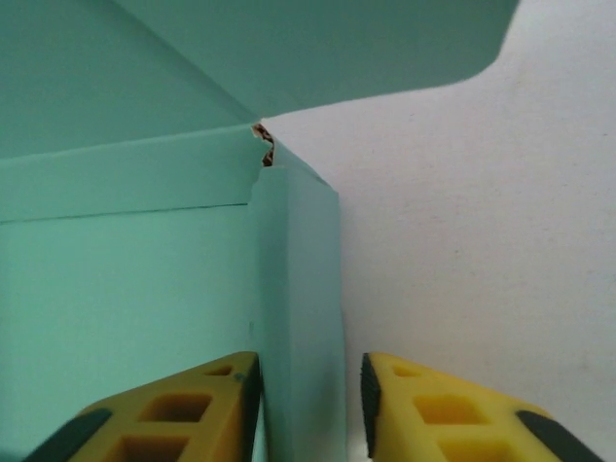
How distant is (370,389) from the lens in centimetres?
8.1

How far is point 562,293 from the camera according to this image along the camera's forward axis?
91 mm

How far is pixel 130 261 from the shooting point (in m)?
0.129

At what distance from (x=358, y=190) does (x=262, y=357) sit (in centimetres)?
5.2

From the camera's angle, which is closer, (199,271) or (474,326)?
(474,326)

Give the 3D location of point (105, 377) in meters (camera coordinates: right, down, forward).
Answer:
(-0.071, 0.051, 0.132)

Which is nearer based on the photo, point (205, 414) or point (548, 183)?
point (205, 414)

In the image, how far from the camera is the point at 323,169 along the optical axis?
109mm

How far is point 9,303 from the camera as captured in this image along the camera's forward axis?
0.478 feet

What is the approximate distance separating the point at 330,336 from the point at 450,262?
3.7 centimetres

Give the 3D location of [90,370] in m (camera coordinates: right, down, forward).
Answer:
(-0.077, 0.049, 0.134)

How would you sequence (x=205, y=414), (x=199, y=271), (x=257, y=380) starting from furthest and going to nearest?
1. (x=199, y=271)
2. (x=257, y=380)
3. (x=205, y=414)

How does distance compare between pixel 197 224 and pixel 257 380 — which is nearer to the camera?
pixel 257 380

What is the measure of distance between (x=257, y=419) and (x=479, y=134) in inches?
3.51

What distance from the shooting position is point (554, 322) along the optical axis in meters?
0.092

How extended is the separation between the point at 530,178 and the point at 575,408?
0.057 meters

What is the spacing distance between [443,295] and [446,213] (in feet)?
0.071

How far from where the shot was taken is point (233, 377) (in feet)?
0.252

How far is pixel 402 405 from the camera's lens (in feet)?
0.217

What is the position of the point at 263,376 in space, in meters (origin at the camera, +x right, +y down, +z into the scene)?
(-0.009, 0.030, 0.079)

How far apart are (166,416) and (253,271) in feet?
0.165

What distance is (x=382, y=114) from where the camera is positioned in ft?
0.343

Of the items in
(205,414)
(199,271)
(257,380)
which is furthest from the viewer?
(199,271)
